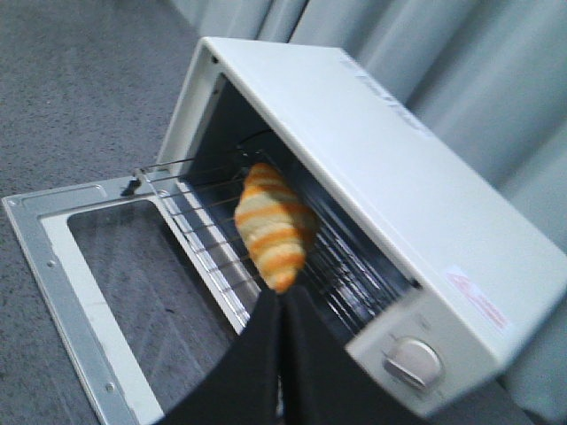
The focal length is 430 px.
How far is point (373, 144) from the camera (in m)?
0.392
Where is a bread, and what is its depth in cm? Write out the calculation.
Position in the image: (276, 226)
Endpoints: (242, 194), (304, 264)
Apparent span = sqrt((304 - 242)^2 + (264 - 194)^2) = 94 px
True span: about 9.1 cm
Distance from the camera = focal length * true span / apparent span = 430 * 9.1 / 94 = 41.6 cm
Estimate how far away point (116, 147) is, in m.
0.550
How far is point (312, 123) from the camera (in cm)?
36.6
